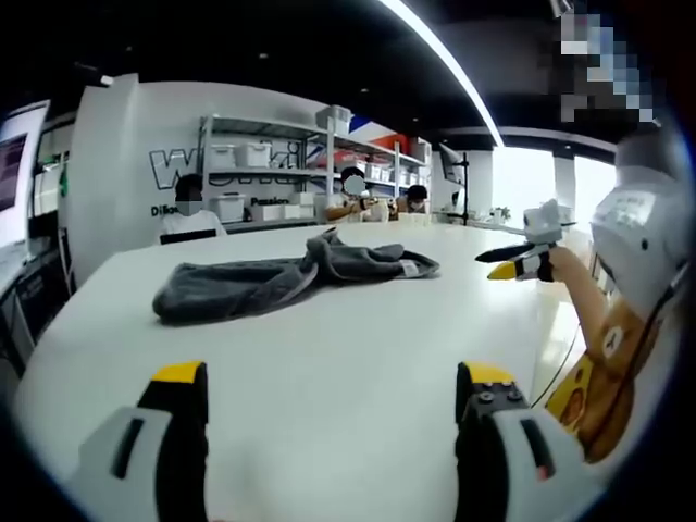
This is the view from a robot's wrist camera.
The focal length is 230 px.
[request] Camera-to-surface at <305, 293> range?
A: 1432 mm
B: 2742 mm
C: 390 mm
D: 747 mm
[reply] C
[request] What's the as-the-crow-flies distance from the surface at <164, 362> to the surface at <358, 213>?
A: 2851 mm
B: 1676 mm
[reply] B
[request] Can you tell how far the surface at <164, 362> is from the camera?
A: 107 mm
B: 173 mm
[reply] B
